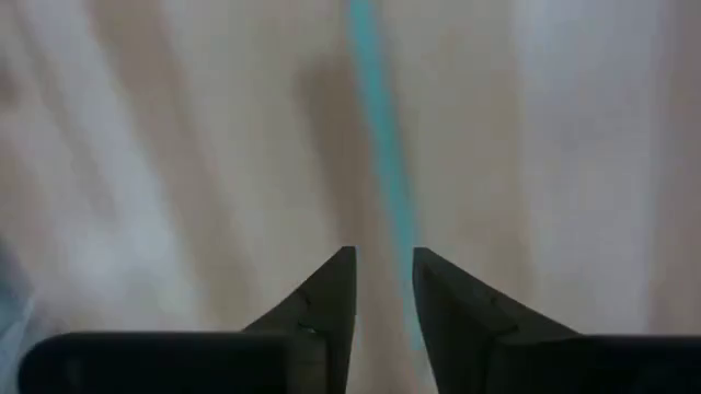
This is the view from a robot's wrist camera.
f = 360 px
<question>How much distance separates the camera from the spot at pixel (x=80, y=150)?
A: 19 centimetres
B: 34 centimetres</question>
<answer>A</answer>
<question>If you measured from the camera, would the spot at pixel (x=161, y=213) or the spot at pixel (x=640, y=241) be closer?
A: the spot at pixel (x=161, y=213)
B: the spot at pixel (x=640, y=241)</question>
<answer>B</answer>
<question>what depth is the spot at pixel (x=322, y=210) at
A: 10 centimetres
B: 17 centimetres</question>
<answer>B</answer>
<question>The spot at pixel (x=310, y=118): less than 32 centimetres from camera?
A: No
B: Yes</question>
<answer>B</answer>
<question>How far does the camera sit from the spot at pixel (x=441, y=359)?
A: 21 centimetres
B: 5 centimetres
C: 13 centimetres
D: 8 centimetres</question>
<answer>D</answer>
